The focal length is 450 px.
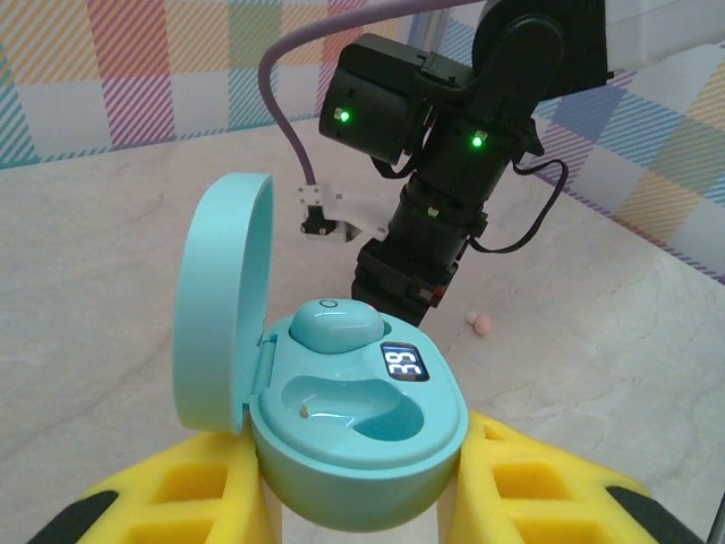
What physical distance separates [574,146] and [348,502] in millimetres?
832

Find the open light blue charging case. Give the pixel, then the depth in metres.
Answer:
(360, 455), 0.064 metres

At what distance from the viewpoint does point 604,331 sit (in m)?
0.49

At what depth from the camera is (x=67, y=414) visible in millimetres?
310

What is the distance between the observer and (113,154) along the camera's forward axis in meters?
0.56

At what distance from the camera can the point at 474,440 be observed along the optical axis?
73 mm

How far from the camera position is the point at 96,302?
1.270 ft

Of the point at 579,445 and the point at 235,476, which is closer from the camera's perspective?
the point at 235,476

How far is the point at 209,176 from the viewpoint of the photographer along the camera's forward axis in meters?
0.57

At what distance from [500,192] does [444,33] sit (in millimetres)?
387

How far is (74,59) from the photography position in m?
0.51

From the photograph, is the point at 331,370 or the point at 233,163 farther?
the point at 233,163

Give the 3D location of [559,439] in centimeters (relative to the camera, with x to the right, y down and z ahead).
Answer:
(17.2, 14.0, 37.4)

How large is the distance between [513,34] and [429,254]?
149 millimetres

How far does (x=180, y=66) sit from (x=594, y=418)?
25.41 inches

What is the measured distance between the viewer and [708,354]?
1.634ft

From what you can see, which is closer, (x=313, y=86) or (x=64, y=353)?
(x=64, y=353)

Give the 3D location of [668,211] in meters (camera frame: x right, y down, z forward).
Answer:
(0.490, -0.097, 0.689)

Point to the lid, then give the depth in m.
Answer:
(221, 299), 0.057 m
